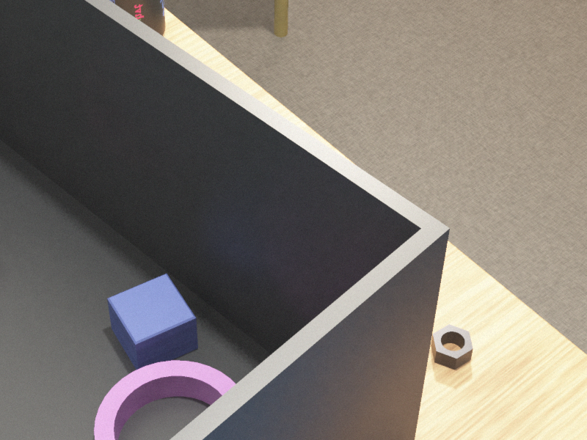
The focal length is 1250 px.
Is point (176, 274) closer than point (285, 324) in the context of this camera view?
No

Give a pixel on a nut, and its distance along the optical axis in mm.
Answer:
(453, 338), 876 mm

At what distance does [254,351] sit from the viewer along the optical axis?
2.850ft

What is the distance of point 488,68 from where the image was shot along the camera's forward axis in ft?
8.244

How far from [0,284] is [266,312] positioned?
205 mm

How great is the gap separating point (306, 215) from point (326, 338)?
13.4 cm

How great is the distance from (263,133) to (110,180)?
0.706 ft

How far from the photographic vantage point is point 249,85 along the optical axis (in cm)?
105.6

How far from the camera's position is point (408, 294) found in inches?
26.14

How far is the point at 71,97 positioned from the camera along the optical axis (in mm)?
868

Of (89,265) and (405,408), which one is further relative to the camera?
(89,265)

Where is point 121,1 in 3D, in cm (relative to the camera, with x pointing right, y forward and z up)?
(-14.1, 103.0, 17.9)

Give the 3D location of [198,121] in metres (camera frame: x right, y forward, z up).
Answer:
(-0.058, 0.762, 0.060)

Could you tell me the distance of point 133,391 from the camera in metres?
0.818

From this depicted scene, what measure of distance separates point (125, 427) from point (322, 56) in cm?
177.2

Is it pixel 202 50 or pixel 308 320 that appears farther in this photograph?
pixel 202 50

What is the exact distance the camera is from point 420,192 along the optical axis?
2281 mm

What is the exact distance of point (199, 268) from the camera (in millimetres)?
874
